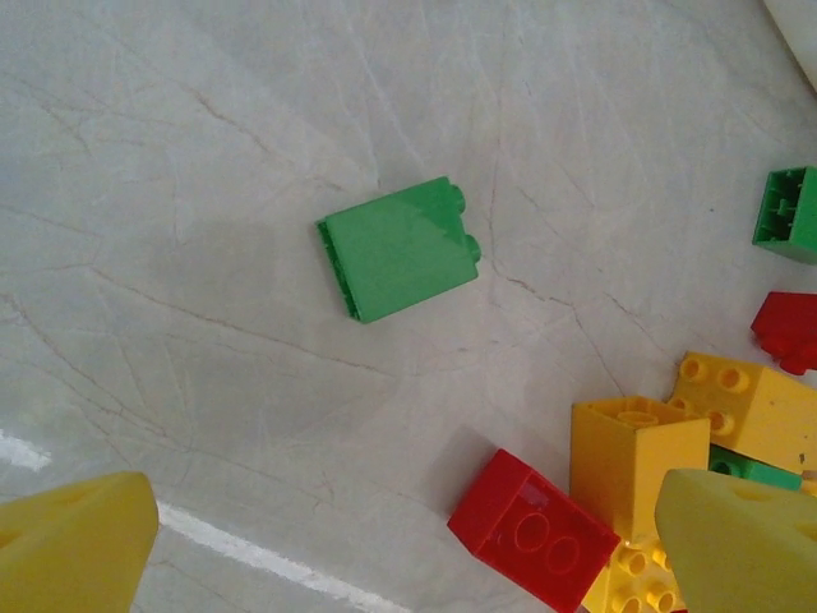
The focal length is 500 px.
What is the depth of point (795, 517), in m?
0.070
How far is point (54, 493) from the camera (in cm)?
8.1
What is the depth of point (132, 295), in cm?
13.2
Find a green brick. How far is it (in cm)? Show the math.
Position in the image: (401, 248)
Edges: (384, 196), (422, 299)
Size in pixels = sqrt((422 - 384)^2 + (299 - 196)^2) = 110 px
True size ≈ 3.1 cm
Depth = focal length * true size / size in pixels = 500 * 3.1 / 110 = 14.1 cm
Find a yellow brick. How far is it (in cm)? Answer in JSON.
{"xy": [628, 441], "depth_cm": 15.8}
